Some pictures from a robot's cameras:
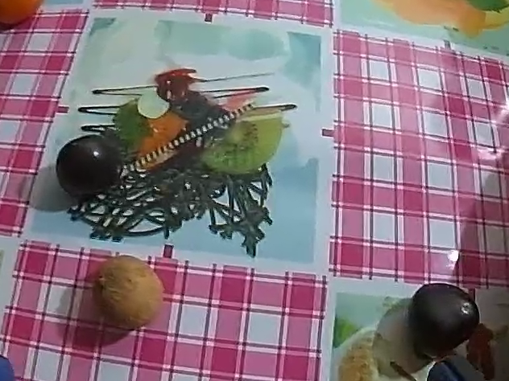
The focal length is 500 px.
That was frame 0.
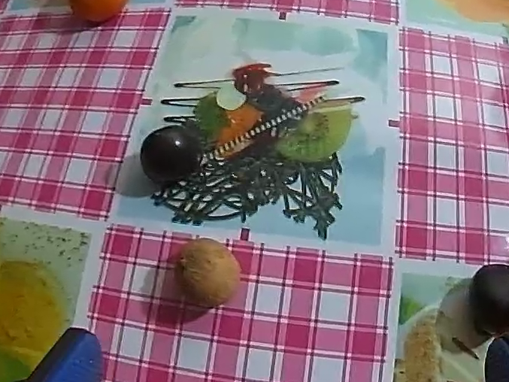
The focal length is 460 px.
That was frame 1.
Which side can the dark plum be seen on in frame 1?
Left.

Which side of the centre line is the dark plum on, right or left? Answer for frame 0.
Left.

